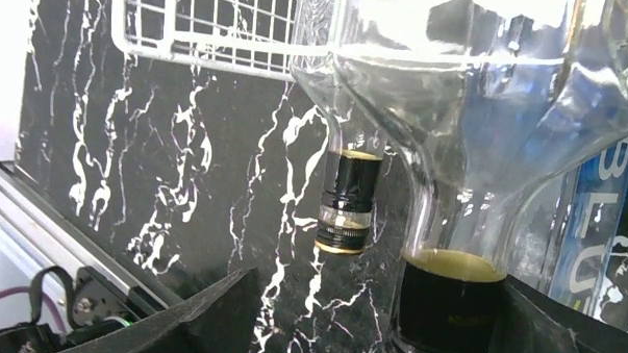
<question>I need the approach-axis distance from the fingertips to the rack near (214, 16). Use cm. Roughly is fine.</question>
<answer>The along-axis distance from the fingertips to the rack near (214, 16) works out to 25 cm.</answer>
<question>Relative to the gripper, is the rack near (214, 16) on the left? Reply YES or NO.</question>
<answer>YES</answer>
